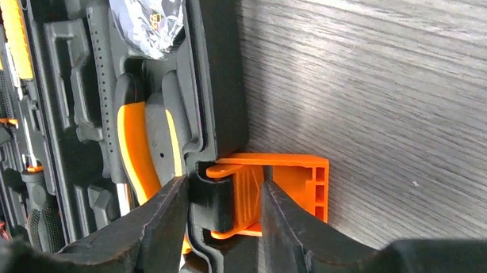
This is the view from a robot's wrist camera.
**Question:** Scanning the image column by column from left to right, which do you reach first, the orange latch at <298, 168> or the tool kit at <100, 33>?
**Answer:** the tool kit

**Question:** If the orange latch at <298, 168> is tapped gently on its left side as the camera sees it, so it shifts a bit, are the tool kit at <100, 33> and the orange latch at <298, 168> closer together or further apart afterwards?
**Answer:** further apart

